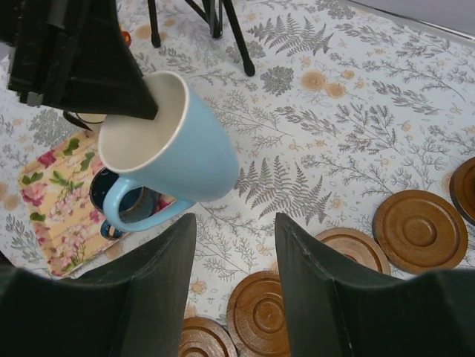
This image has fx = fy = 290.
- Which lateral direction should the end effector move to get clear of the wooden coaster near <419, 230>?
- Left
- If the robot picked up the light blue cup, would it need to carry it left or right to reach the wooden coaster near <419, 230>?
- Right
- Relative to the light blue cup, is the wooden coaster near <419, 230> up or down in the image?
- Down
- to bring the light blue cup to the wooden coaster near <419, 230>, closer to camera or farther from camera?
- Farther
